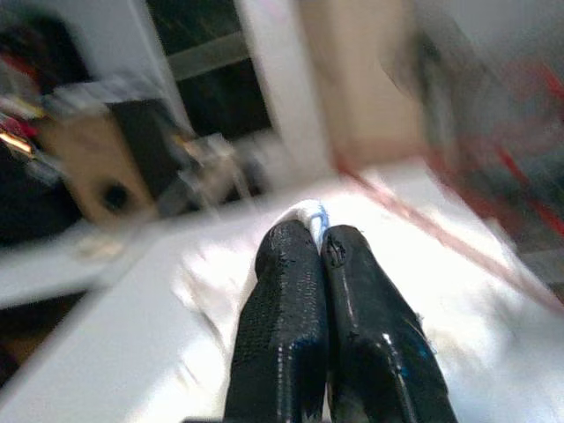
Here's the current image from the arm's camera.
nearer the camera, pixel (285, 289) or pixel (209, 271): pixel (285, 289)
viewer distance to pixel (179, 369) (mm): 418
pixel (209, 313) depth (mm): 505
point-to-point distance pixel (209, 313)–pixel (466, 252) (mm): 361
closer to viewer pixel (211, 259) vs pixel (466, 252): pixel (466, 252)
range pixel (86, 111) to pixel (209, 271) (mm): 680
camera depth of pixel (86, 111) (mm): 949
